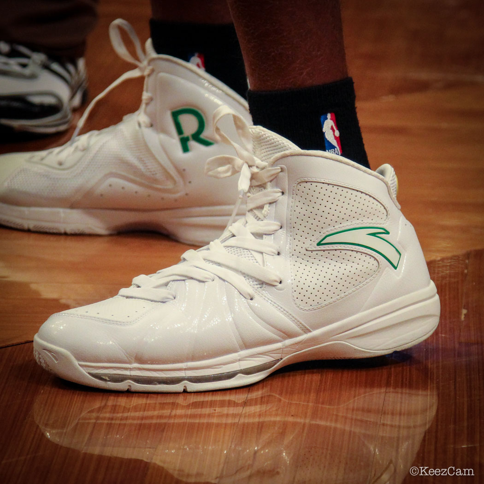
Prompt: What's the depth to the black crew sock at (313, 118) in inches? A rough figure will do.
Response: Around 27in.

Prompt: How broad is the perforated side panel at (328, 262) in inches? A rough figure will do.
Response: Around 3in.

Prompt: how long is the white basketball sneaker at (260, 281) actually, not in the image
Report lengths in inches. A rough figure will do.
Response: Around 12in.

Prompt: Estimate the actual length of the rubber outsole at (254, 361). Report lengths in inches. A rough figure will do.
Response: Around 12in.

